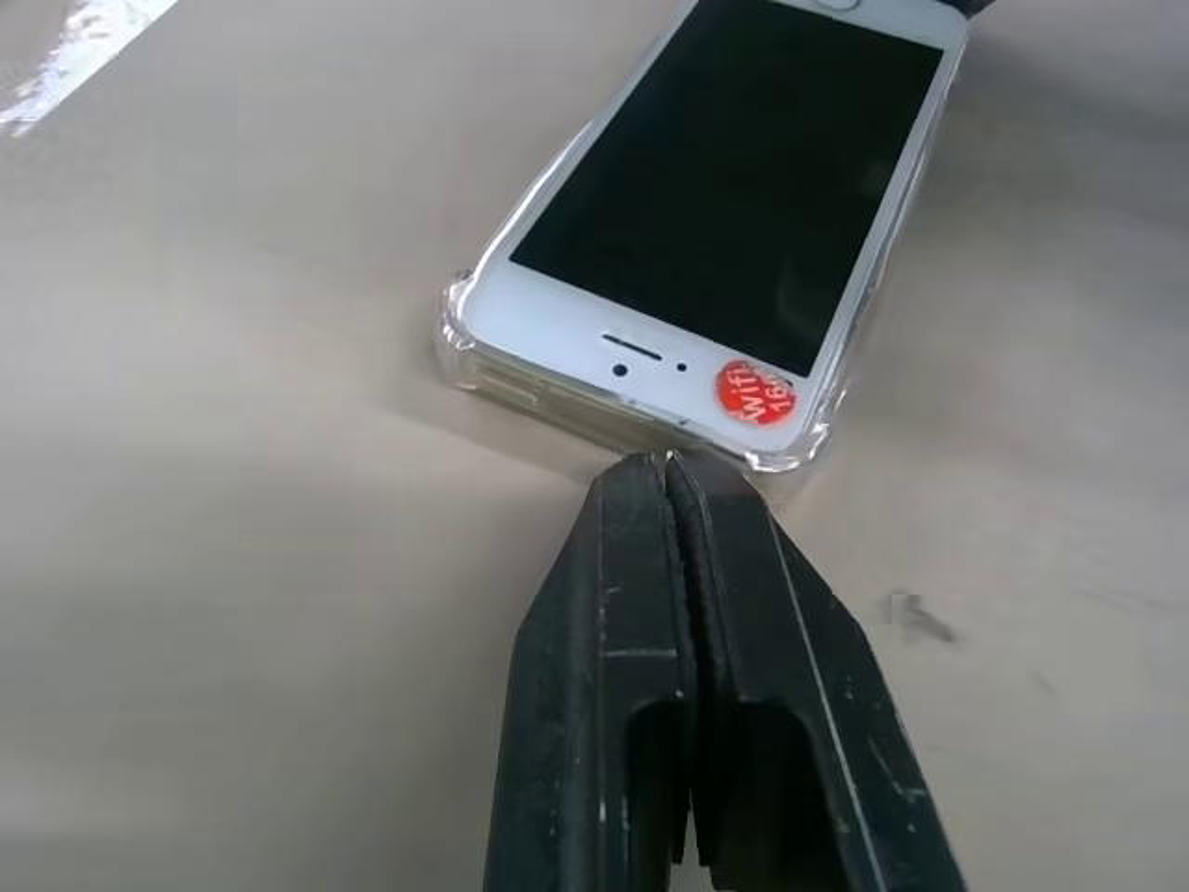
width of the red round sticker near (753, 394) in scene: 11 millimeters
